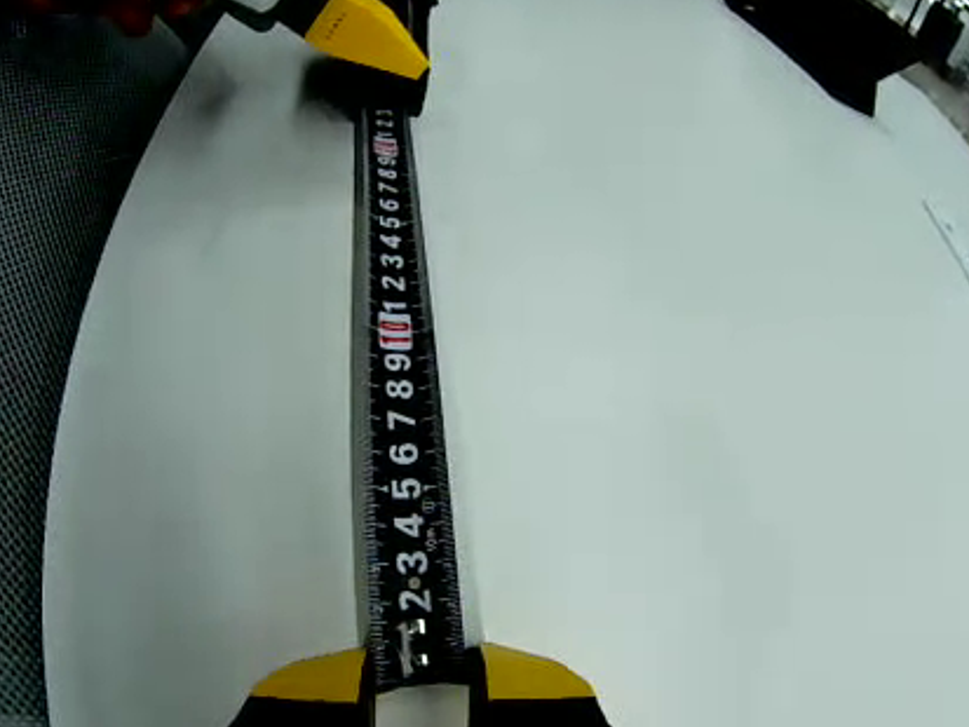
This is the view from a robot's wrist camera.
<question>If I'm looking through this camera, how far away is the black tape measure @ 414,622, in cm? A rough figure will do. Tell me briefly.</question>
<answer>The camera sees the black tape measure @ 414,622 at a depth of 11 cm.</answer>
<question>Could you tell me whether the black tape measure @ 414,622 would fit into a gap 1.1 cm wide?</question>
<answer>No.</answer>
